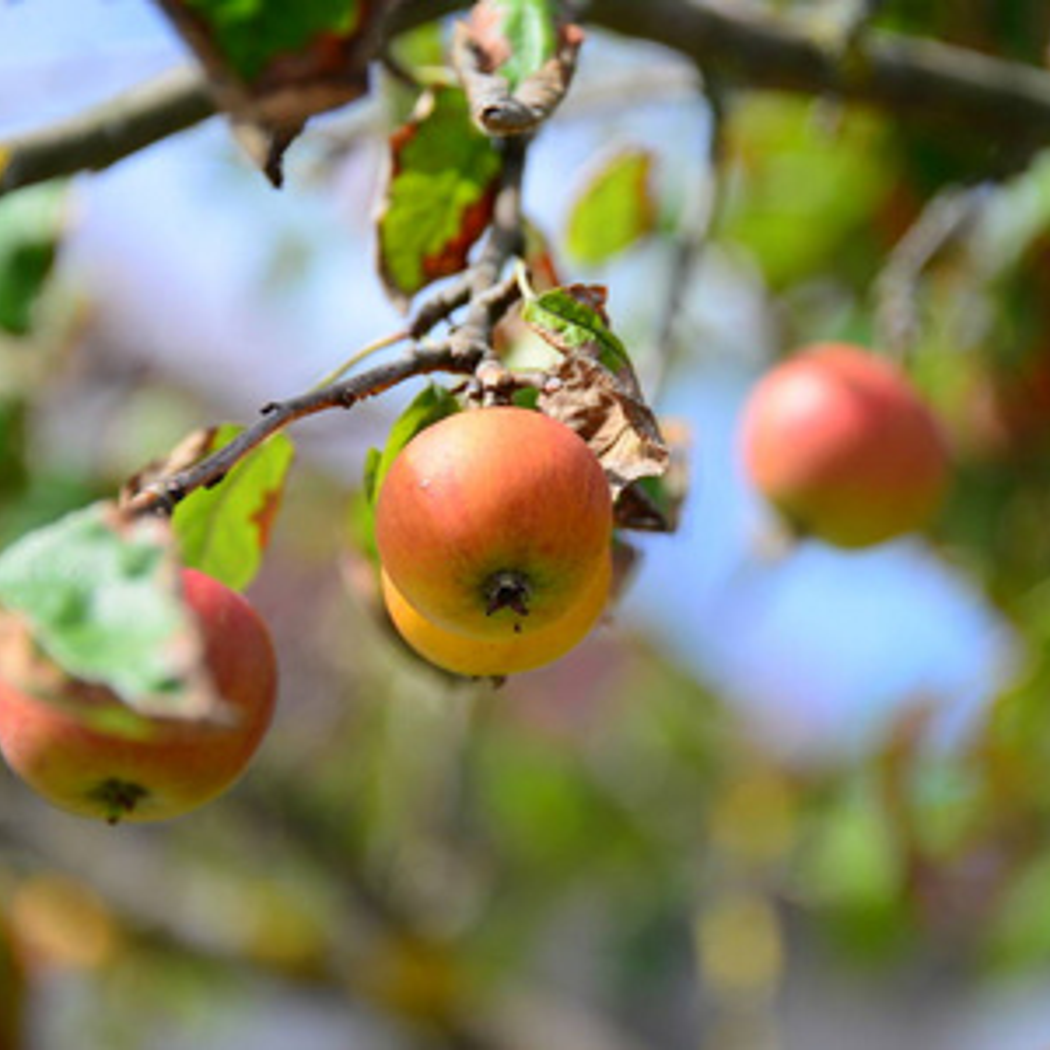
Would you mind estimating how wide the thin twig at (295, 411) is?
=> About 0.4 centimeters.
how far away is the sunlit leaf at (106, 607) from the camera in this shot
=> About 43.6 centimeters.
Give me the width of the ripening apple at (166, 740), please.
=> About 5.9 centimeters.
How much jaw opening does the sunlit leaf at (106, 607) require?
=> About 3.2 centimeters.
